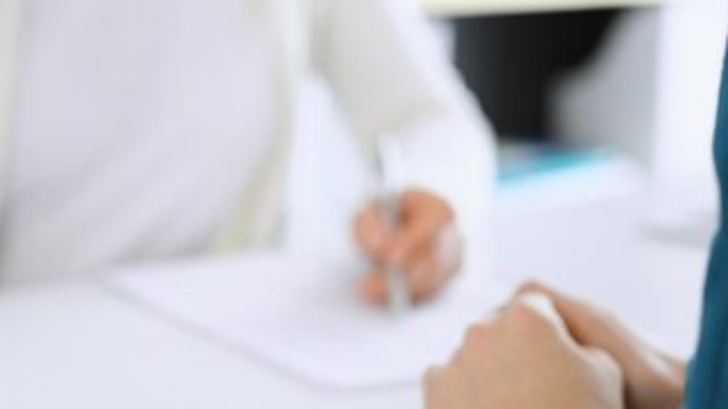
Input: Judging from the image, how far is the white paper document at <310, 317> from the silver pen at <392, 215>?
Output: About 0.10 m.
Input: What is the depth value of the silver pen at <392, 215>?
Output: Roughly 1.41 m.
